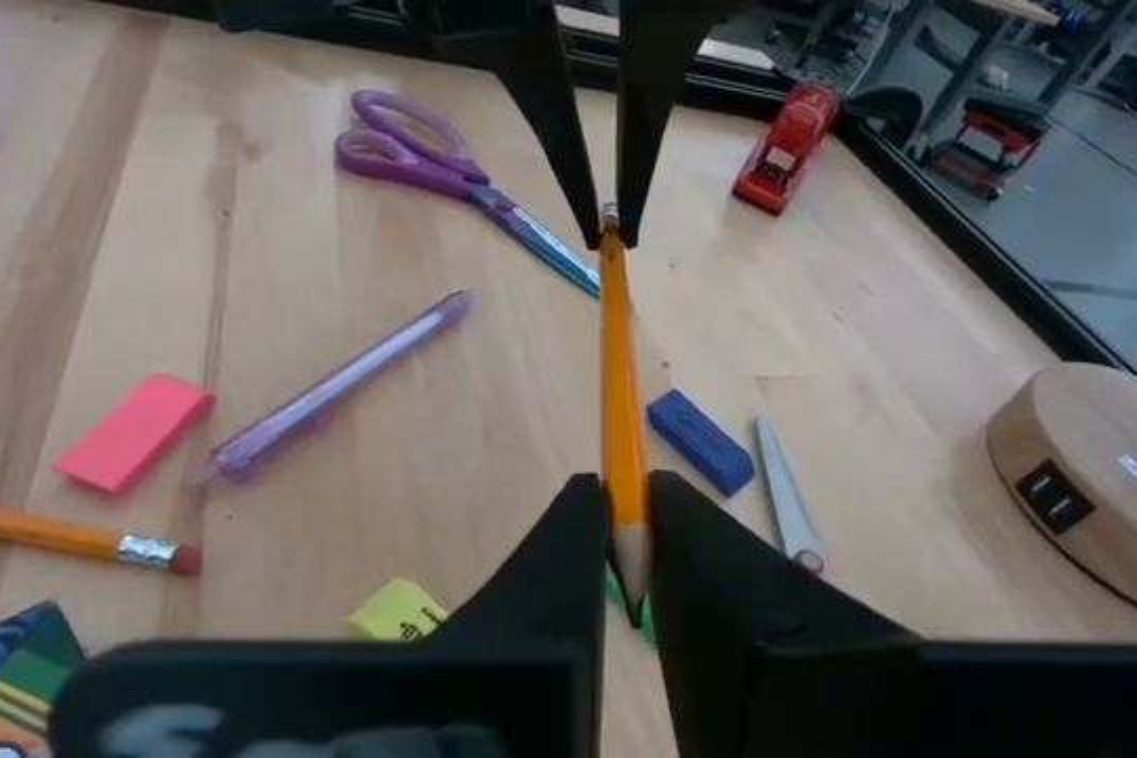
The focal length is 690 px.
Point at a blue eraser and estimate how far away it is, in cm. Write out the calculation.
Position in the image: (683, 424)
Opposite edges: (658, 398), (743, 483)
Size in pixels = √((743 - 658)² + (483 - 398)²) = 120 px
Physical size ≈ 4.9 cm
Distance = focal length × physical size / size in pixels = 690 × 4.9 / 120 = 28.2 cm
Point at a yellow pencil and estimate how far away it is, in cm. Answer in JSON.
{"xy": [617, 476], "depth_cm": 10.6}
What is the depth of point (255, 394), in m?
0.241
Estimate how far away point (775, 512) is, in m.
0.271
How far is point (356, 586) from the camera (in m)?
0.203
